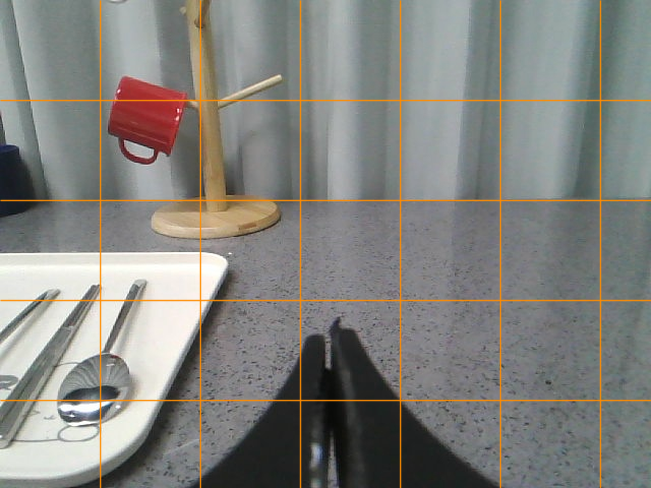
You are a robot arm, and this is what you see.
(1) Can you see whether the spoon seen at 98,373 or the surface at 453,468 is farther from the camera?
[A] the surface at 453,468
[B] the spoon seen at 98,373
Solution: B
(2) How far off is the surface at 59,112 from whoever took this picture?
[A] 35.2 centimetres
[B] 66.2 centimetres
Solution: B
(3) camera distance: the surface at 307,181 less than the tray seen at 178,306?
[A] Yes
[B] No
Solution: B
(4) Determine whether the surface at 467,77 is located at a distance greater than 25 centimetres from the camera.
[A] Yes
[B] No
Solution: A
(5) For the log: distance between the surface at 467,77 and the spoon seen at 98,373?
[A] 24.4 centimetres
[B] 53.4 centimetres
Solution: B
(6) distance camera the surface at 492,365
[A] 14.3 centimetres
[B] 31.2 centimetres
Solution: B
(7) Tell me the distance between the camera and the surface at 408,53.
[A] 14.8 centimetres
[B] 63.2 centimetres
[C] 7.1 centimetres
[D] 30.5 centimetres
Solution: B
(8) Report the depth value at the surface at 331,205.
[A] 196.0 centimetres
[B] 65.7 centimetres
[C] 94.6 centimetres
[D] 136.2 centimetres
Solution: B
